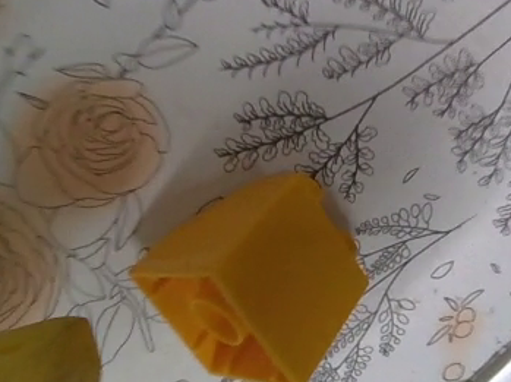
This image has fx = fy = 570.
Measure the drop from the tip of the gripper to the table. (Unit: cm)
I'd estimate 4.2 cm.

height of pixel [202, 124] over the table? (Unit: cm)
It's 0.0 cm up.

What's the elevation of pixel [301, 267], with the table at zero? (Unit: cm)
It's 2.0 cm up.

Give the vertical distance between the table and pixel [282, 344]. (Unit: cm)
Its height is 2.9 cm.

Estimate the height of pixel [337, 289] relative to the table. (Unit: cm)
It's 1.7 cm up.

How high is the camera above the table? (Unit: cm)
The camera is at 12.3 cm.

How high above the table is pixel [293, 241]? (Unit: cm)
It's 1.9 cm up.

